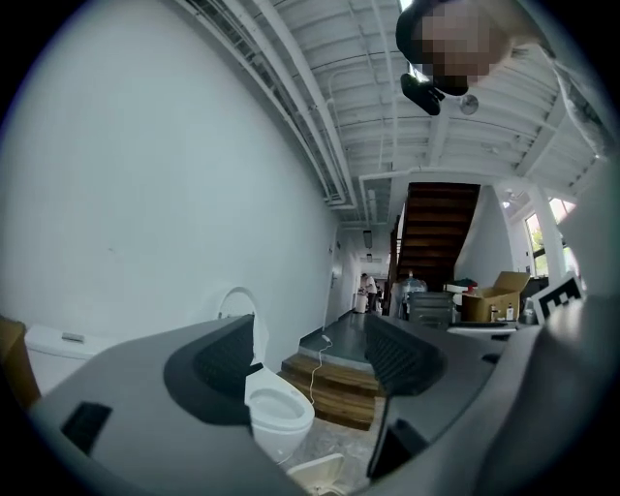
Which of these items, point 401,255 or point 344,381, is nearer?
point 344,381

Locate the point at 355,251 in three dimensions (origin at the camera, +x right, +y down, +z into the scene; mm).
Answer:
(1411, 132, 4635)

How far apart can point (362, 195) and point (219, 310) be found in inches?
89.41

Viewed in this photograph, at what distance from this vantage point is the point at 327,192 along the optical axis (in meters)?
2.114

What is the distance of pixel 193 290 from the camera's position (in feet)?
2.053

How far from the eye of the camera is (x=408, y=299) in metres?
1.430

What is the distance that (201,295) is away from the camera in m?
0.663

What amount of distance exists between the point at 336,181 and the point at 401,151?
966 mm

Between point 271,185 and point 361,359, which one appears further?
point 361,359

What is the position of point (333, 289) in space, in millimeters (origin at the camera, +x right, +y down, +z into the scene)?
(454, 860, 2915)

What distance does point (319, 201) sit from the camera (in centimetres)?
215.3

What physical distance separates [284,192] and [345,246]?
274.7 centimetres

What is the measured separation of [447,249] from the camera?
7.397 feet

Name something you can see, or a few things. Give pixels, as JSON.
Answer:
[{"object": "wooden step", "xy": [335, 387]}, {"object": "toilet", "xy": [278, 415]}]

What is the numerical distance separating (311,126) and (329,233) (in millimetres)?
1751

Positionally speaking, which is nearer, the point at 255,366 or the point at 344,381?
the point at 255,366

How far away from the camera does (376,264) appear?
425.2 centimetres

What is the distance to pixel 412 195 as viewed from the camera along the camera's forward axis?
2.005 metres
